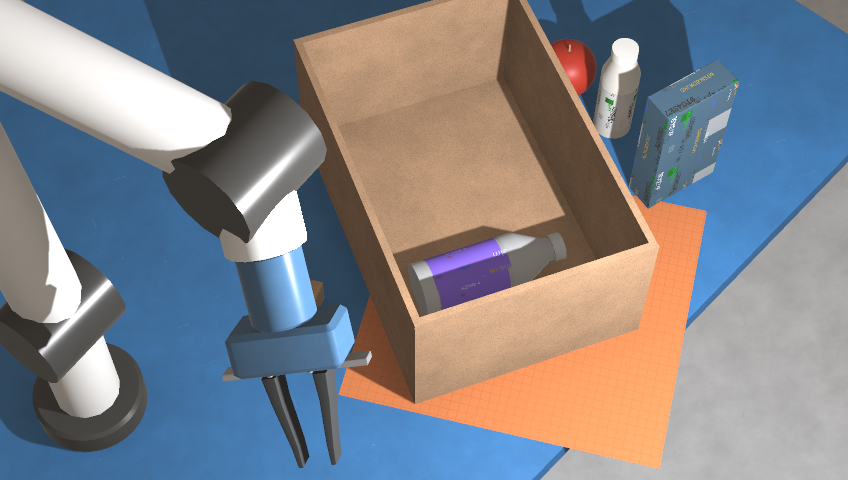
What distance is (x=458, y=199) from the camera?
1739mm

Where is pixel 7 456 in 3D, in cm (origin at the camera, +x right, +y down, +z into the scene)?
(-43.2, 22.4, 157.0)

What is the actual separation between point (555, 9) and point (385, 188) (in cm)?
34.4

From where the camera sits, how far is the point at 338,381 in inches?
63.68

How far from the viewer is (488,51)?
1.781 metres

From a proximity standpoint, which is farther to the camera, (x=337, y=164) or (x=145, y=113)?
(x=337, y=164)

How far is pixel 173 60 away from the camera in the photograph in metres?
1.850

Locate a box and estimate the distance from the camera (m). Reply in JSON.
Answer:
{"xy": [682, 133], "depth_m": 1.636}

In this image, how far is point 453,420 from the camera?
5.228ft

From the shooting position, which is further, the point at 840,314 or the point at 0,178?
the point at 840,314

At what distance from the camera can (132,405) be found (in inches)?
61.53

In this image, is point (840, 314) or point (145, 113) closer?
point (145, 113)

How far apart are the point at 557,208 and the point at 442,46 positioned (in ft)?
0.749

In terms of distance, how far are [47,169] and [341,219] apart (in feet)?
1.162

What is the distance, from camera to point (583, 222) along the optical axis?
1.700 metres

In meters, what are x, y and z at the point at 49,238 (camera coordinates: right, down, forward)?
(-0.330, -0.001, 1.335)

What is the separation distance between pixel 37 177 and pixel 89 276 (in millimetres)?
378

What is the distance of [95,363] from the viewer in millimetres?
1483
